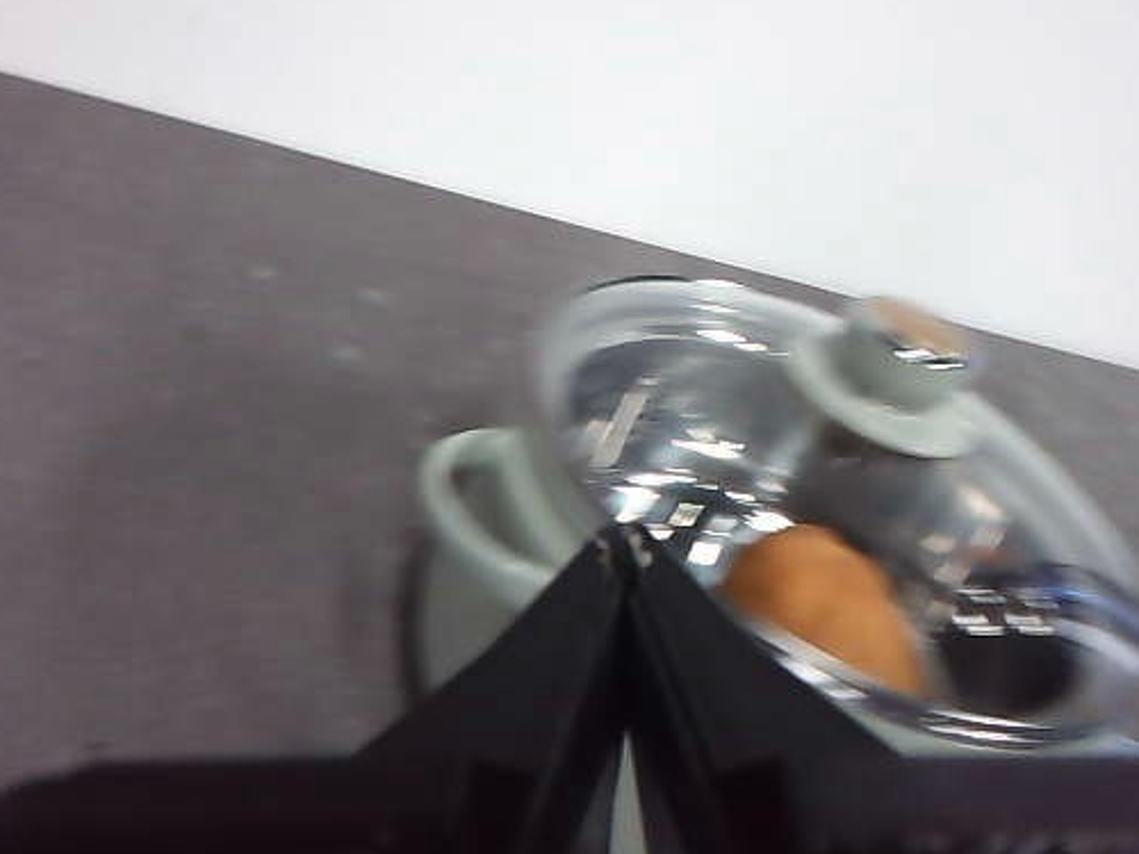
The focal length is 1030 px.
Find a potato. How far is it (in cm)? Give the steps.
Location: (832, 604)
Opposite edges: (741, 551), (921, 640)
Size in the image = sqrt((921 - 741)^2 + (640 - 551)^2) = 201 px
Actual size ≈ 7.1 cm
Depth = focal length * actual size / size in the image = 1030 * 7.1 / 201 = 36.4 cm
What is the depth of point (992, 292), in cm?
99.4
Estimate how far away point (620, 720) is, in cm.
11.7
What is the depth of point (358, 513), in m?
0.463
